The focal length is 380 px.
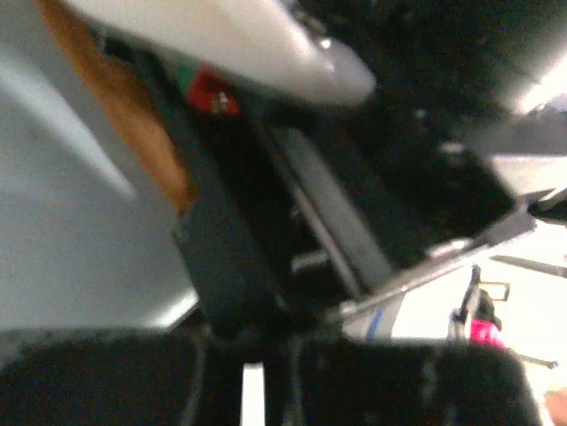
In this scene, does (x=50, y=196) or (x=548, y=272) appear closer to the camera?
(x=50, y=196)

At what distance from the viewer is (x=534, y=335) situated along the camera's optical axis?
2.24 meters

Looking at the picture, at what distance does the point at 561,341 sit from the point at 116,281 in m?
2.72

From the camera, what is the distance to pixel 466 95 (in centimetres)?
6.4

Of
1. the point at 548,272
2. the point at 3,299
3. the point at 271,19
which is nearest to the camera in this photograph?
the point at 271,19

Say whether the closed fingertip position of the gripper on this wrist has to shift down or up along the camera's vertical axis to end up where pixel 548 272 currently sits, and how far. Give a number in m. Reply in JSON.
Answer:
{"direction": "down", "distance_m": 0.371}

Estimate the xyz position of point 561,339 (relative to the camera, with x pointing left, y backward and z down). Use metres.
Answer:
(-1.551, -2.208, 0.707)

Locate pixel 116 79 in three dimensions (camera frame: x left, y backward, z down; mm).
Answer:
(44, -97, -35)

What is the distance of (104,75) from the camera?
0.09 m

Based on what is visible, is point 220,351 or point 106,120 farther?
point 106,120

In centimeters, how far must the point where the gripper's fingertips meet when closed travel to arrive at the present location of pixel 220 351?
10.8

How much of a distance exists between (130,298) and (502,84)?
0.11 m

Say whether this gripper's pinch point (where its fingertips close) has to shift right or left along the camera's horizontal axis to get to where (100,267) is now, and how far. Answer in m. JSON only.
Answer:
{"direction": "left", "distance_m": 0.043}

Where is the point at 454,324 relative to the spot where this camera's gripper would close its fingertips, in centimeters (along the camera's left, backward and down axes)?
(-32.7, -57.7, 18.8)

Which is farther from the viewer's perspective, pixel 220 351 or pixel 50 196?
pixel 50 196

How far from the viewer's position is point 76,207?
9.8 cm

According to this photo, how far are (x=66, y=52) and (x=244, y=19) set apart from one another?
0.06m

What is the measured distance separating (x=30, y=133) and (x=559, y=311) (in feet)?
9.52

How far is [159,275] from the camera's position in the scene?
126mm

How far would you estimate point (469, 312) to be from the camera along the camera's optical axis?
74.6 cm

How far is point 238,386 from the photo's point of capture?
0.168ft

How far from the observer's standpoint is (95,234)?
10.4 centimetres

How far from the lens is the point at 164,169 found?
11.6cm

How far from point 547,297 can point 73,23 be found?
9.655 feet

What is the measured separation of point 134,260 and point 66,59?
0.06 metres

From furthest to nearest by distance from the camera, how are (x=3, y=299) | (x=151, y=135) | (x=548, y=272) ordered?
(x=548, y=272)
(x=151, y=135)
(x=3, y=299)

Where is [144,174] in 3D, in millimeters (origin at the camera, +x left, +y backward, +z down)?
(43, -115, -12)
